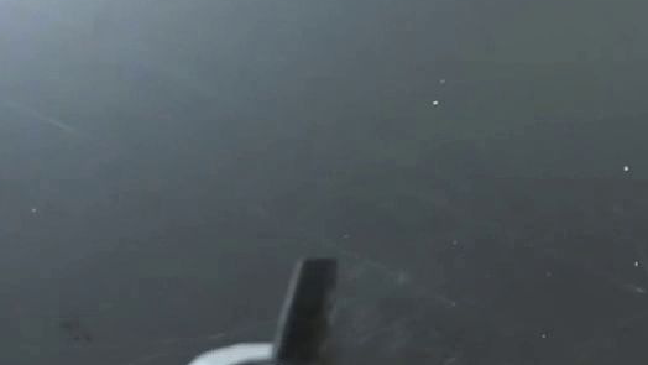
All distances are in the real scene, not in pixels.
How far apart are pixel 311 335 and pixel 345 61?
406mm

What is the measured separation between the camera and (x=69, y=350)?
563 mm

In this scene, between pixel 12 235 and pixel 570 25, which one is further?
pixel 12 235

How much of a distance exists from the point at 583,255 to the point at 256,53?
0.747ft

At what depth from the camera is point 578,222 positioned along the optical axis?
0.533m

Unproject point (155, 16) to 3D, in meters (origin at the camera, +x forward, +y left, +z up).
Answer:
(0.526, 0.094, 0.093)

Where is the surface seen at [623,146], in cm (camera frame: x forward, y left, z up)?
(52.4, -17.8, 2.1)

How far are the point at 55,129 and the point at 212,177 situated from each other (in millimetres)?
92

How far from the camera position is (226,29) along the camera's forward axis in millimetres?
525

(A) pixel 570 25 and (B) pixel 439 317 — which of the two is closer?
(A) pixel 570 25

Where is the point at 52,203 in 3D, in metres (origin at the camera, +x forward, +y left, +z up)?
(0.548, 0.156, -0.012)

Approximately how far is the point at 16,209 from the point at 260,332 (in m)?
0.158

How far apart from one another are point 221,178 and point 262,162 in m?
0.026

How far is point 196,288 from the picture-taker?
552 mm

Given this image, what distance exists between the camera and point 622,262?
536mm

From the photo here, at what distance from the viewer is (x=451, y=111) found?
0.526 meters

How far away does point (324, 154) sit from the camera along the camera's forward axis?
53.4 centimetres

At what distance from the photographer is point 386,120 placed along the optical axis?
529mm

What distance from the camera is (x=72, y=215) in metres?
0.549

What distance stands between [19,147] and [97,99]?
53 millimetres
